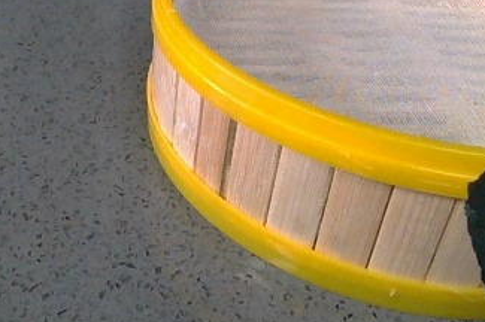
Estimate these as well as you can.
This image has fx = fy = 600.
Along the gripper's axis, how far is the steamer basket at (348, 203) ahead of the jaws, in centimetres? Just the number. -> 6.5
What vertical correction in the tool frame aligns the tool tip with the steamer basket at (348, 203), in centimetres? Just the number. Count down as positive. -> 6.0
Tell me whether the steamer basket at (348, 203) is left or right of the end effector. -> right
